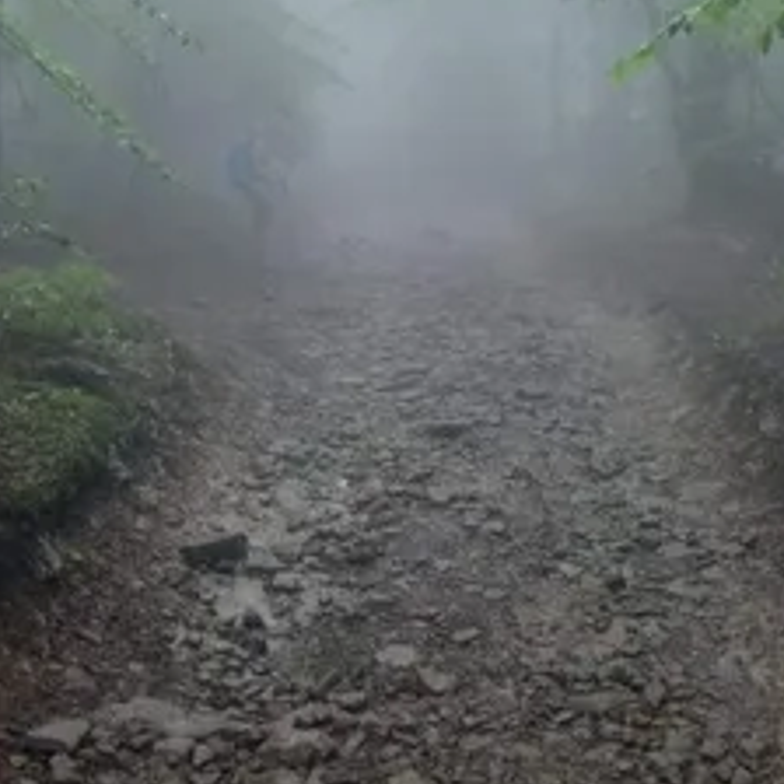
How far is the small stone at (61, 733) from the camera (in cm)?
479.3
